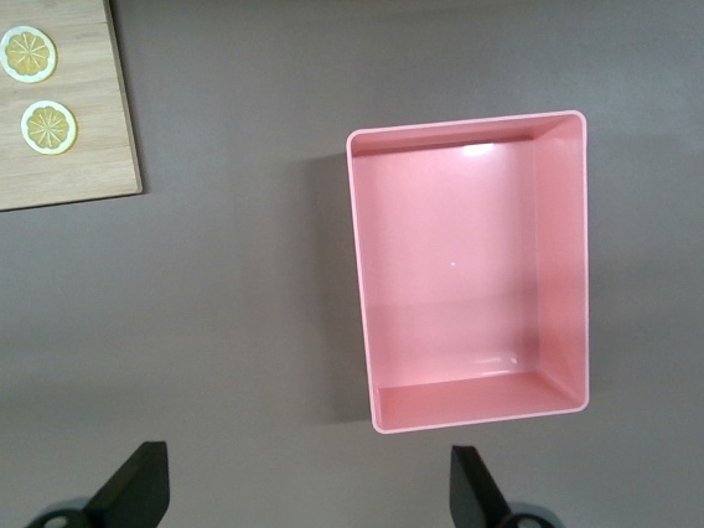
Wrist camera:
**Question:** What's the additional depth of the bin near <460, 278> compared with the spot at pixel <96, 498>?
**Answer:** 48.5 cm

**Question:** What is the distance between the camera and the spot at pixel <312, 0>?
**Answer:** 54.7 cm

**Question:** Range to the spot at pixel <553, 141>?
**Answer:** 54.3 cm

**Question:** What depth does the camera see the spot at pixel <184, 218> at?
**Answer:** 57.2 cm

